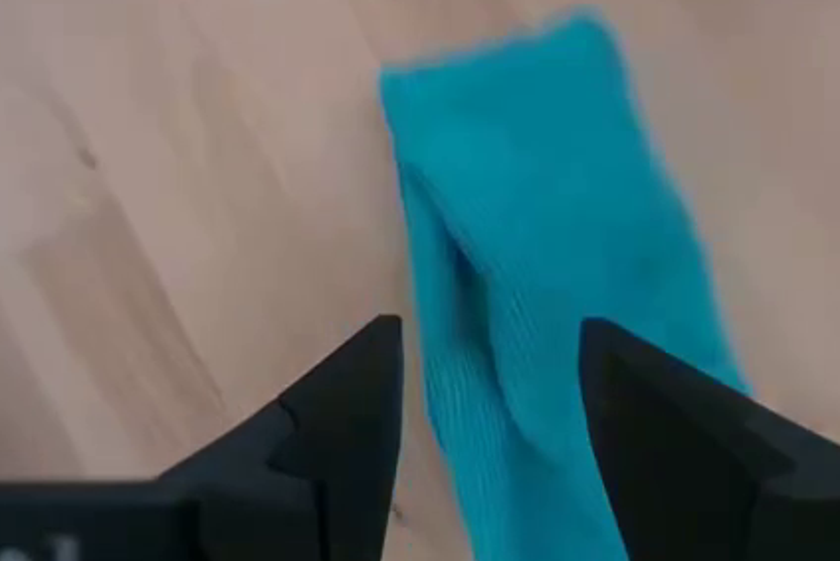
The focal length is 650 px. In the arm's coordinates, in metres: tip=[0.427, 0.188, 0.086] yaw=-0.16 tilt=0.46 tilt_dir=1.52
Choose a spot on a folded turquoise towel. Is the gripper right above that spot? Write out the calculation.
Folded turquoise towel: pixel (553, 276)
Spot straight below the gripper: (499, 329)
Gap right in the picture ≈ 0.014 m
Gap up in the picture ≈ 0.013 m
Picture right, in the arm's axes = (cos(yaw), sin(yaw)) = (cos(-0.16), sin(-0.16)) = (0.987, -0.159)
Picture up, in the arm's axes = (-sin(yaw), cos(yaw)) = (0.159, 0.987)
Move = gap right × picture right + gap up × picture up = 0.014 × (0.987, -0.159) + 0.013 × (0.159, 0.987) = (0.016, 0.011) m
Target = tip + move = (0.427, 0.188) + (0.016, 0.011) = (0.443, 0.199) m
Distance to move = √(0.016² + 0.011²) = 0.019 m
Lined up (within 0.02 m)? 0.019 < 0.02, so yes
